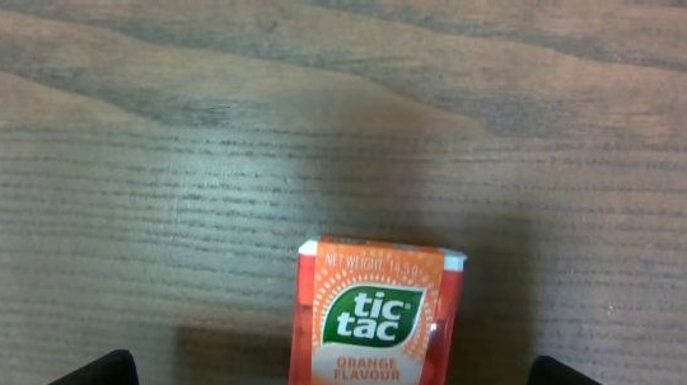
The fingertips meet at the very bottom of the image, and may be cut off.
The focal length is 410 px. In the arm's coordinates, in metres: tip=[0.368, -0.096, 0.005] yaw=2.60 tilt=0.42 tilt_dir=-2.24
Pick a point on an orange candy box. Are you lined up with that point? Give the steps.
Orange candy box: at (373, 350)
Going straight down, the gripper lands at: (324, 382)
Error right in the picture: about 0.011 m
Error up in the picture: about 0.009 m
Picture right, in the arm's axes = (cos(yaw), sin(yaw)) = (cos(2.60), sin(2.60)) = (-0.857, 0.516)
Picture up, in the arm's axes = (-sin(yaw), cos(yaw)) = (-0.516, -0.857)
Move = error right * picture right + error up * picture up = 0.011 * (-0.857, 0.516) + 0.009 * (-0.516, -0.857) = (-0.014, -0.002) m
Goal = tip + move = (0.368, -0.096) + (-0.014, -0.002) = (0.354, -0.098) m
Distance to move = sqrt((-0.014)^2 + (-0.002)^2) = 0.014 m
Lined up (within 0.02 m)? 0.014 < 0.02, so yes
